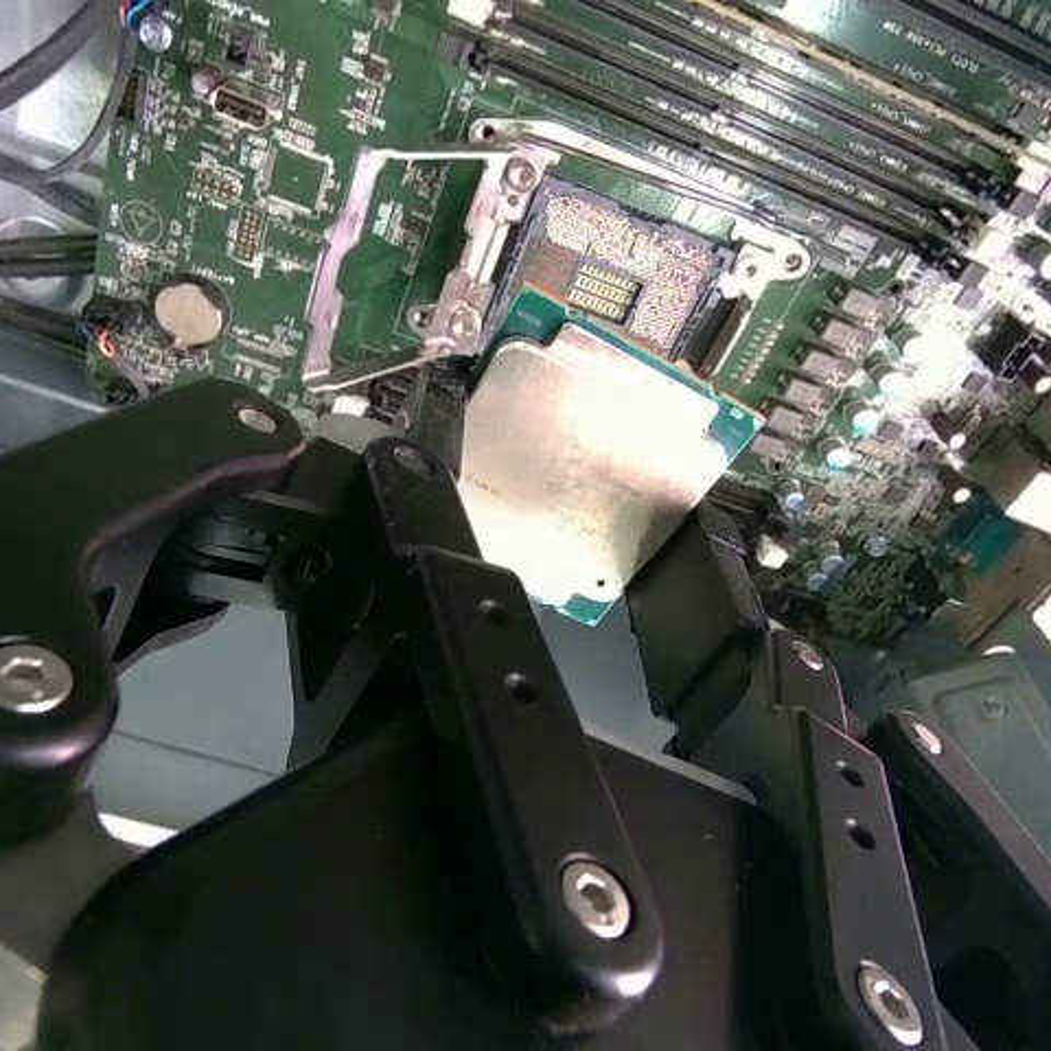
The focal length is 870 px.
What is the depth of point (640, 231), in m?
0.24
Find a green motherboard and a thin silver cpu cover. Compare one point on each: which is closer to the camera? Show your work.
Green motherboard: at (881, 217), depth: about 23.8 cm
Thin silver cpu cover: at (592, 443), depth: about 14.4 cm
Comparison: 14.4 < 23.8
Closer: thin silver cpu cover
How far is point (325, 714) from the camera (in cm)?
10.2
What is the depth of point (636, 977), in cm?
6.2
